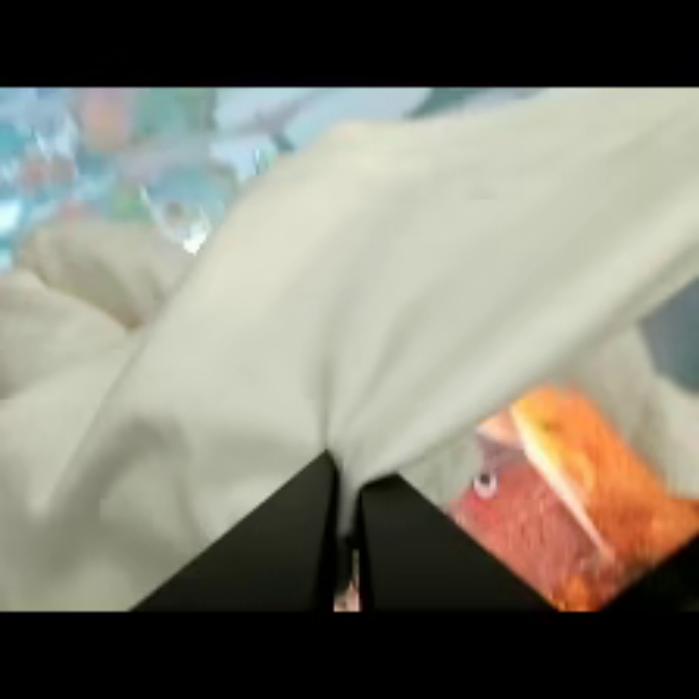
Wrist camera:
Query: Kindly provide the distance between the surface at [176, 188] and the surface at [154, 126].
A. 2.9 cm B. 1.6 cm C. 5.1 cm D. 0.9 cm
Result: C. 5.1 cm
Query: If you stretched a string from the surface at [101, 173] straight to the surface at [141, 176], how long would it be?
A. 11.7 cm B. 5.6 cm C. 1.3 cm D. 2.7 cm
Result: D. 2.7 cm
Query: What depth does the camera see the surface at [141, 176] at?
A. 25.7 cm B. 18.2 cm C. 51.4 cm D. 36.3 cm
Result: C. 51.4 cm
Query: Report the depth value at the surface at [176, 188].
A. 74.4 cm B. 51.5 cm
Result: B. 51.5 cm
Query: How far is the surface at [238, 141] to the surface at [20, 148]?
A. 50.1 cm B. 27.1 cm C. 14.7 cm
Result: C. 14.7 cm
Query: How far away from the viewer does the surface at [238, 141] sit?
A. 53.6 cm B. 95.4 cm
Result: A. 53.6 cm
